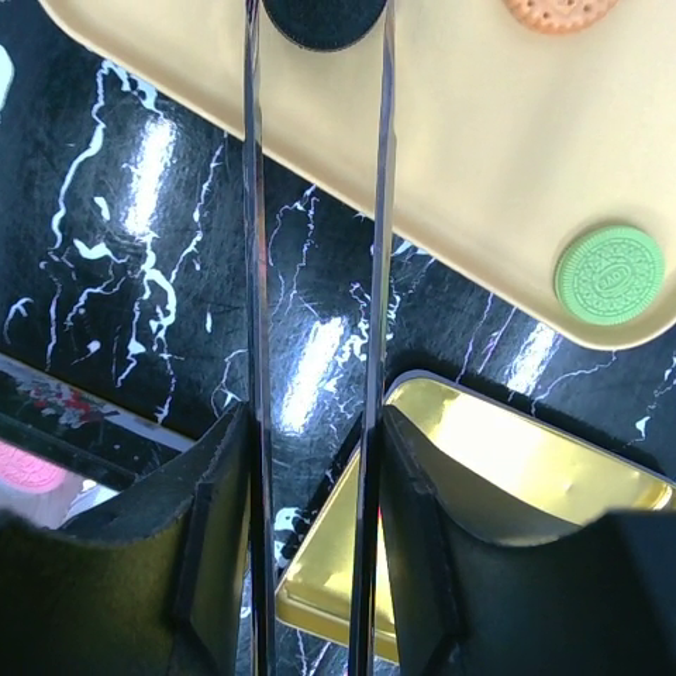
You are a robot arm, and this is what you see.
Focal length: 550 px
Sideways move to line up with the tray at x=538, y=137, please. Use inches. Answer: Right by 4 in.
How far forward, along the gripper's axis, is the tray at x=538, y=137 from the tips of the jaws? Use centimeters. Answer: About 13 cm.
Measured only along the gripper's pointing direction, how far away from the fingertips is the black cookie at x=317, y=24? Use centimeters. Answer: About 14 cm.
